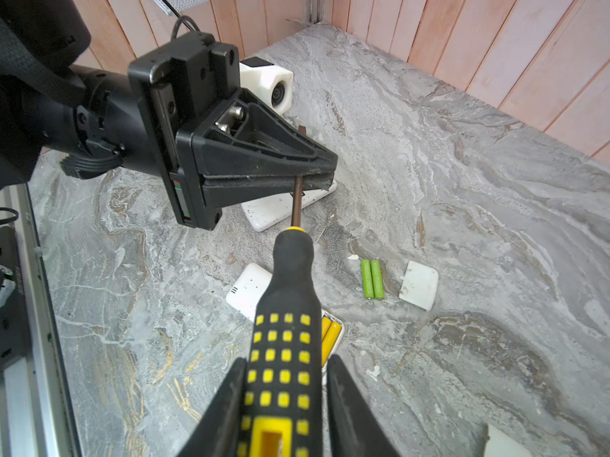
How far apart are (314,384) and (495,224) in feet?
1.198

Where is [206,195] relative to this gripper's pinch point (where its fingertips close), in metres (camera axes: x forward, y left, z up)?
(0.059, 0.053, 0.068)

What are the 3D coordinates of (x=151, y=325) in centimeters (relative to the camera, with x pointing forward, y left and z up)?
(28.6, 17.8, -10.6)

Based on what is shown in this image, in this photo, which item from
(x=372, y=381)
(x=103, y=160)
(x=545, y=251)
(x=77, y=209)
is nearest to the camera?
(x=103, y=160)

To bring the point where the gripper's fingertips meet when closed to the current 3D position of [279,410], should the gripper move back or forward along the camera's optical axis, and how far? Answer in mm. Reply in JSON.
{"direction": "back", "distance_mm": 22}

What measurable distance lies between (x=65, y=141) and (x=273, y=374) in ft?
0.598

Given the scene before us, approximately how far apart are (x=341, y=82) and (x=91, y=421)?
1.949ft

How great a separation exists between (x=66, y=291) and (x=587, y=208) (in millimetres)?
676

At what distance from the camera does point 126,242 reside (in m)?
0.338

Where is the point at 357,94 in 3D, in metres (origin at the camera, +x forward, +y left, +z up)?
(0.489, -0.095, 0.238)

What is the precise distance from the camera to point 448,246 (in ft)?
1.094

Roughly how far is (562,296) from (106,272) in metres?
0.540

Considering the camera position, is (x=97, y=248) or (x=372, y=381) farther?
(x=97, y=248)

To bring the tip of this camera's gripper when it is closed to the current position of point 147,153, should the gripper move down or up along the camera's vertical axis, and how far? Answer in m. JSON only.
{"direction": "up", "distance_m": 0.091}

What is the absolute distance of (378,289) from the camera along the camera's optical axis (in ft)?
0.977

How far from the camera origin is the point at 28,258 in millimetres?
323

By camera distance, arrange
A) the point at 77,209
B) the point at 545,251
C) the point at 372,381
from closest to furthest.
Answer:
the point at 372,381 → the point at 545,251 → the point at 77,209

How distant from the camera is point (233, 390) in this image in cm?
7.4

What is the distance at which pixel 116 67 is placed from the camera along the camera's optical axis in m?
0.479

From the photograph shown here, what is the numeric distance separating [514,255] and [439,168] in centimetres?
14.3

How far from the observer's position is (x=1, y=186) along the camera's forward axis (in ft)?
0.494

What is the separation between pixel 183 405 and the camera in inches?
9.81

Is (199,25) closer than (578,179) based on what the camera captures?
No

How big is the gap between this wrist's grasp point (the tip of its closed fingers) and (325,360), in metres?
0.186

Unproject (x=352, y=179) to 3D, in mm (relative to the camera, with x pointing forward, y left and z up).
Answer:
(388, -69, 69)

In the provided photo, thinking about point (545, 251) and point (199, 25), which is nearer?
point (545, 251)

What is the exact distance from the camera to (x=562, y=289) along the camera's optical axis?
0.309 m
